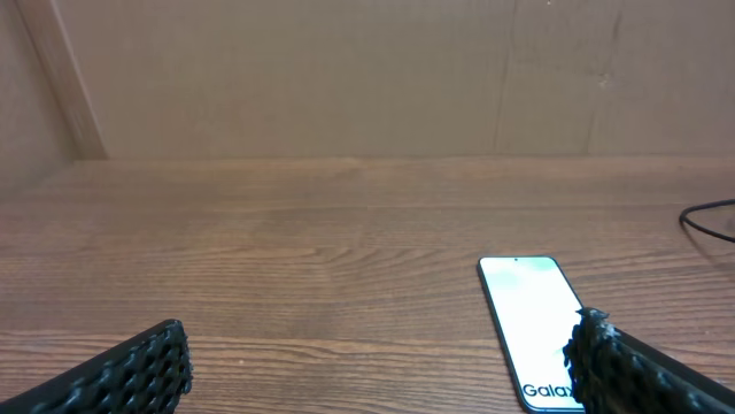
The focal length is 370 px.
For this image, is the camera closer to the spot at pixel (694, 228) or not, when compared with the spot at pixel (47, 96)? Reply YES or NO.
YES

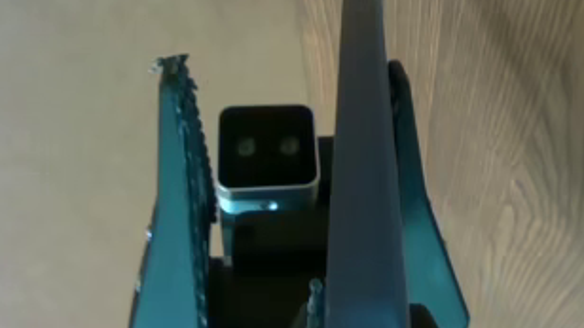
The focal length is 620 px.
For this image, is the camera closer to the spot at pixel (182, 209) or not, when compared with the spot at pixel (516, 228)? Reply YES or NO.
YES

